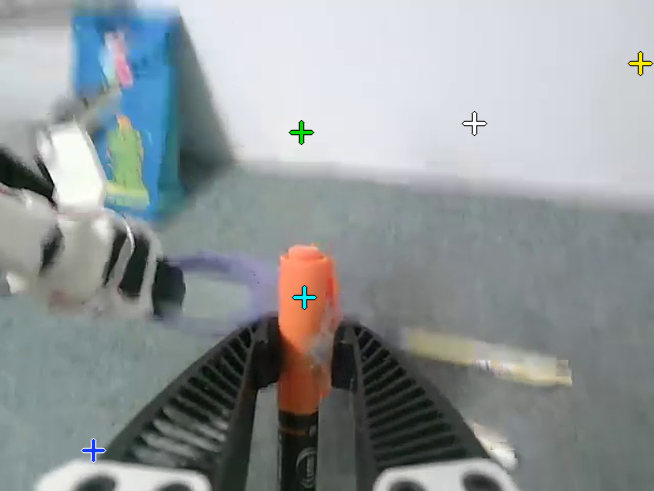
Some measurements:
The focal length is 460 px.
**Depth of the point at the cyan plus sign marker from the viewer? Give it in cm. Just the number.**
12.5

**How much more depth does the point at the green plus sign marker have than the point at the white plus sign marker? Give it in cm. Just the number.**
11.6

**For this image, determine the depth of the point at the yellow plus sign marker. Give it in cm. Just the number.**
42.7

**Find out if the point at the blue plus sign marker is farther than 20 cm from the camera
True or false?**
true

